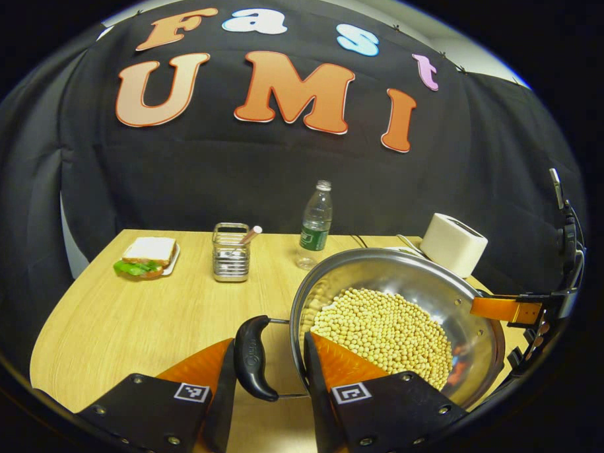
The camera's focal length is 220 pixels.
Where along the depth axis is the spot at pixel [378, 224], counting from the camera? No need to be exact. Approximately 890 millimetres
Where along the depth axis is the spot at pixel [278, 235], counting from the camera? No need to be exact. Approximately 670 millimetres
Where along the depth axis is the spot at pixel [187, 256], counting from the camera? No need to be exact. Approximately 450 millimetres
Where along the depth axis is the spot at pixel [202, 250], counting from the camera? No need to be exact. Approximately 493 millimetres
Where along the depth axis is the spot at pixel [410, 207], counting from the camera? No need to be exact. Approximately 893 millimetres
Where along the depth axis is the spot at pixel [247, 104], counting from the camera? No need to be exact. Approximately 529 millimetres
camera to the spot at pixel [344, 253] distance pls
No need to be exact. Approximately 244 millimetres
